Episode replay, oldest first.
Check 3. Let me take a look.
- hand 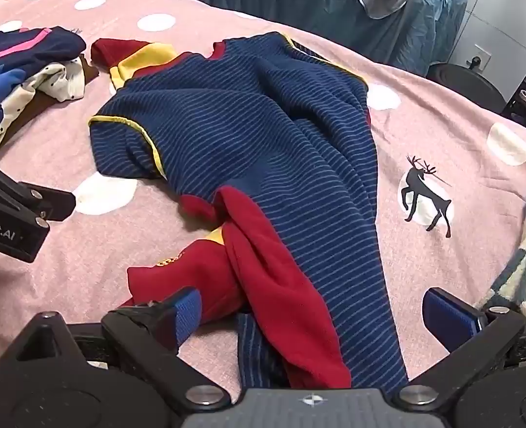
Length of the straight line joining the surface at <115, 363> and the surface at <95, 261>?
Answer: 24 centimetres
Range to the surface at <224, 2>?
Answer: 112 centimetres
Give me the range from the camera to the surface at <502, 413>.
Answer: 4 centimetres
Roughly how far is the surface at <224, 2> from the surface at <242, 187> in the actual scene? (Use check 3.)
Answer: 110 centimetres
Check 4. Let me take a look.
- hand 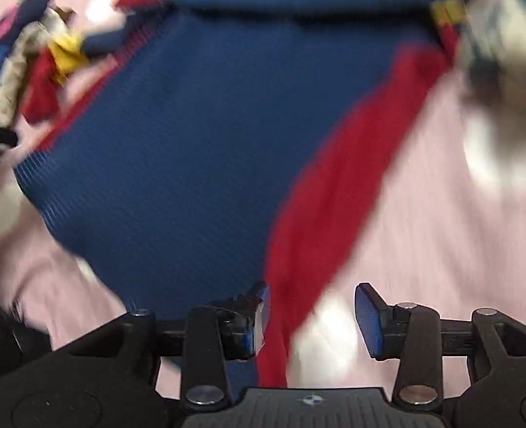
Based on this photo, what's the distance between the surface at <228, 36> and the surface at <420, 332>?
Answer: 31 centimetres
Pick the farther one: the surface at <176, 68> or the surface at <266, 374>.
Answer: The surface at <176, 68>
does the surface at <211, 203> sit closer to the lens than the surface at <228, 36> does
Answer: Yes
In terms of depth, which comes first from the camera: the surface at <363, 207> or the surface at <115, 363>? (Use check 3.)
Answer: The surface at <115, 363>
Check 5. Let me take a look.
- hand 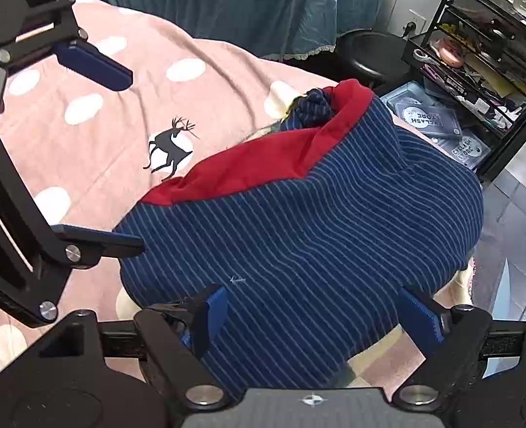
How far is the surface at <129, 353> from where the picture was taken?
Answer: 8 centimetres
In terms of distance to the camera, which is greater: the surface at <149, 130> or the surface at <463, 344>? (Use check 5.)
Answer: The surface at <149, 130>
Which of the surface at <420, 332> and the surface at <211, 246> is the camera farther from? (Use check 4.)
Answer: The surface at <211, 246>
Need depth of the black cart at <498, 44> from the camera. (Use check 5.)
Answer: 65 centimetres
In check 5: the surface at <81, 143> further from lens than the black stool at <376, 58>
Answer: No
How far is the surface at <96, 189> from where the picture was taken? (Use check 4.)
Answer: 30 centimetres
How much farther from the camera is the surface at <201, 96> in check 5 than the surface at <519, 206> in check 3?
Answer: 20 centimetres
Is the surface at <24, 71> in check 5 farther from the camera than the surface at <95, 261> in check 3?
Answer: Yes
